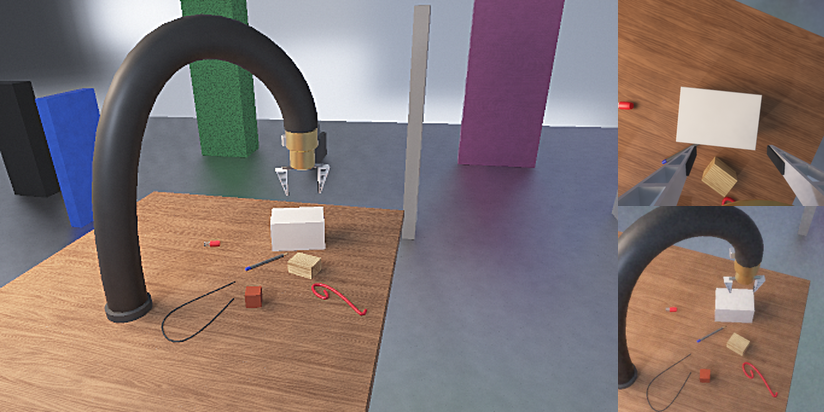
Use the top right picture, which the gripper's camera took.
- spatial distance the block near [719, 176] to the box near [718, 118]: 14 cm.
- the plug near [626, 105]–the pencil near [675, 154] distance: 16 cm.
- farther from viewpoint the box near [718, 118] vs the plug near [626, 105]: The plug.
